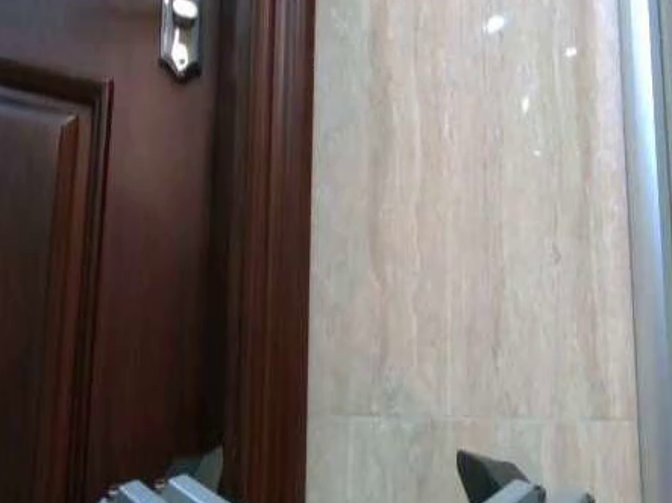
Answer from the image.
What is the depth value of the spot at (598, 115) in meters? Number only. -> 0.691
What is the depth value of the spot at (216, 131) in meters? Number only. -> 0.555
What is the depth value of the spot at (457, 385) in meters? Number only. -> 0.534
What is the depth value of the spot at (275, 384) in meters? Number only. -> 0.439
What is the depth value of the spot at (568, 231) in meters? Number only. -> 0.637
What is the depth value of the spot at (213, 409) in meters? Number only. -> 0.481
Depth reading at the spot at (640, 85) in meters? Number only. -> 0.702
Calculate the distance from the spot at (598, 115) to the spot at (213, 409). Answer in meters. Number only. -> 0.575
